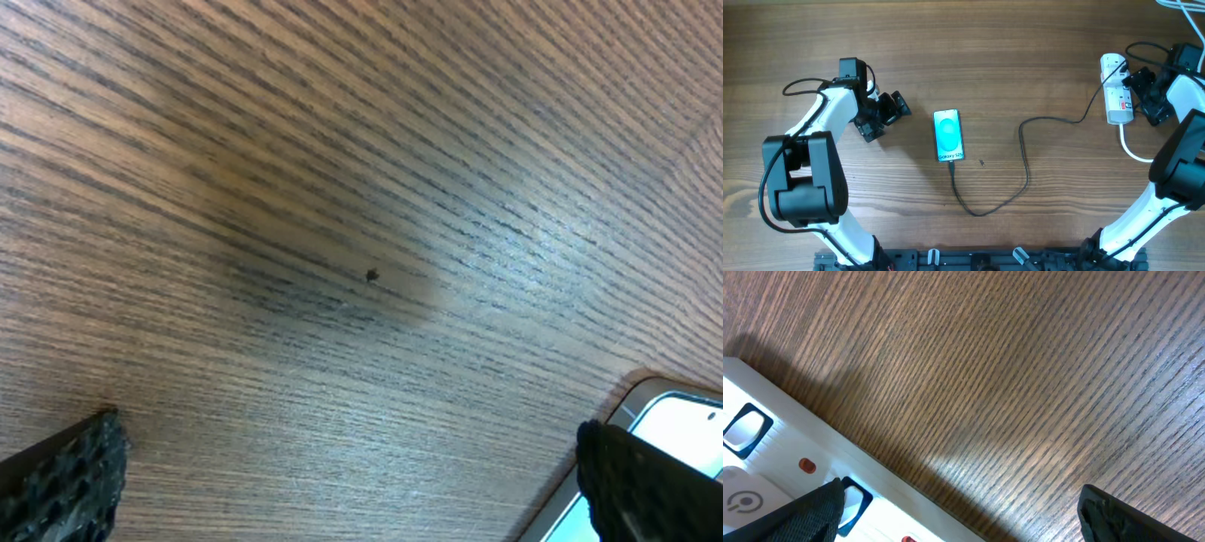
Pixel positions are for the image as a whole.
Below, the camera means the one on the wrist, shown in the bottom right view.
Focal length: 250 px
The strip at pixel [768, 467] to the switch at pixel [856, 498], how far?
Options: 3.9cm | 2.3cm
3.9cm
What is the distance between the camera and the switch at pixel [856, 498]?
Options: 5.9cm | 3.5cm | 10.0cm
10.0cm
The strip at pixel [768, 467] — depth?
Options: 18.6cm | 10.1cm
10.1cm
How far does point [794, 438] lie from the point of view of this shot?
Options: 10.3cm | 5.6cm
10.3cm
Between point [845, 292] and point [923, 496], what's the distance?
Options: 9.9cm | 5.5cm | 3.1cm
9.9cm
